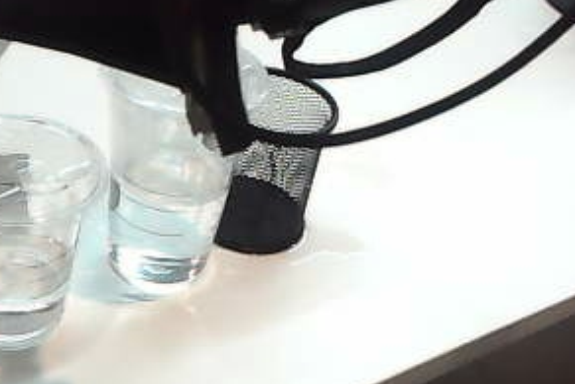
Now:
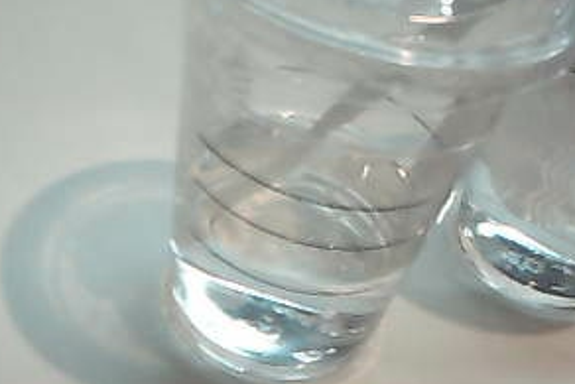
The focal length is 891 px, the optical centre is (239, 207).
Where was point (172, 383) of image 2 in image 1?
out of view
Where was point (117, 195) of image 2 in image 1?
out of view
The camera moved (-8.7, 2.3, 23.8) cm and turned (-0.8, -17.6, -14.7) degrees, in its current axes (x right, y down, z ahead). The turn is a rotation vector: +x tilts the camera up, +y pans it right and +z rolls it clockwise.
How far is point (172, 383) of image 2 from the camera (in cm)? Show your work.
Same point in image 1: out of view, so can't triangulate
Estimated depth ≈ 25.8 cm
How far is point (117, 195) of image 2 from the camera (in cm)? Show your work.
Same point in image 1: out of view, so can't triangulate
Estimated depth ≈ 31.0 cm
